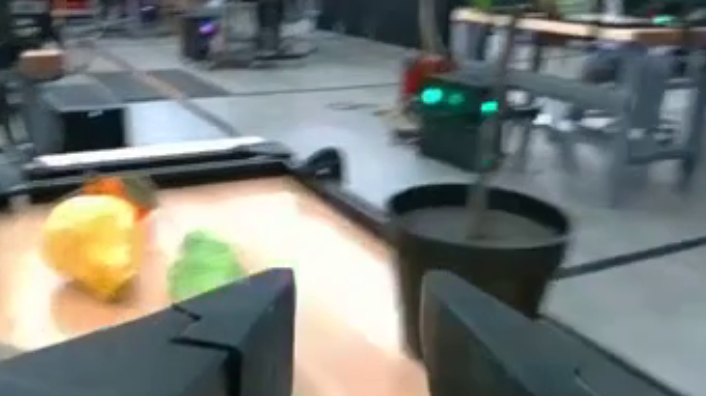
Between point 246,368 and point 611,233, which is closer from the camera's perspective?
point 246,368

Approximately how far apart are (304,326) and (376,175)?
2835mm

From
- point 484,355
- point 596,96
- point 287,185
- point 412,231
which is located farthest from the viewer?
point 596,96

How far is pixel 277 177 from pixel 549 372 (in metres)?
0.767

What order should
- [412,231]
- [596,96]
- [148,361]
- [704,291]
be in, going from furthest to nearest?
[596,96] > [704,291] > [412,231] > [148,361]

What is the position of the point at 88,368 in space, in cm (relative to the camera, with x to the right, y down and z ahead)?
(-2.1, 1.4, 5.2)

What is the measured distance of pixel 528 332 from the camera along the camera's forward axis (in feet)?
0.272

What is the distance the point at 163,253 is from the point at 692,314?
8.076 feet

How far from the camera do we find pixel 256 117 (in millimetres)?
4001

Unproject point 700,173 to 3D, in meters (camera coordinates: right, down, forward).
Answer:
(2.069, -0.149, 4.253)

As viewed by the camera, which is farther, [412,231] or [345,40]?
[345,40]

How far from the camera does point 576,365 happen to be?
7.4 centimetres

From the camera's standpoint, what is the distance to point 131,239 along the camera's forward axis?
54.0cm

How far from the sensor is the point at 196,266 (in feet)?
1.527

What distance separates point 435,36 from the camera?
15.537 ft

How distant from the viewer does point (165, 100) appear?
13.212 ft

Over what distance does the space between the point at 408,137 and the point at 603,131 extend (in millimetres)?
1166

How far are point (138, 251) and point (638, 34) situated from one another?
3354 mm

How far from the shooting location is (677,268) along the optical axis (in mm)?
2973

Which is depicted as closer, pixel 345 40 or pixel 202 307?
pixel 202 307

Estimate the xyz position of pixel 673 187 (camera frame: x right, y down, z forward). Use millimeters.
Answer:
(1784, -57, 3964)

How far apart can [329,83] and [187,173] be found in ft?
14.147

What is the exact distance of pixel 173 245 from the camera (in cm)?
61.7
